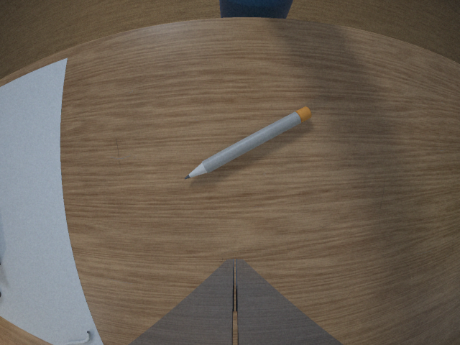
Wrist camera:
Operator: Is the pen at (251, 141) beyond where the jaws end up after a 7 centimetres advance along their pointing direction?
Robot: no
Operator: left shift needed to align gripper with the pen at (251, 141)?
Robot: no
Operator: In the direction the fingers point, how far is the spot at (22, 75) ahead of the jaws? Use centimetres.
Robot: 5.9 centimetres
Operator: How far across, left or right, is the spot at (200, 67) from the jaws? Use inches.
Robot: 1.1 inches to the left
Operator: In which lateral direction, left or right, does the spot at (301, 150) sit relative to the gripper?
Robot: right
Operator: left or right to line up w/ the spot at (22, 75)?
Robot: left
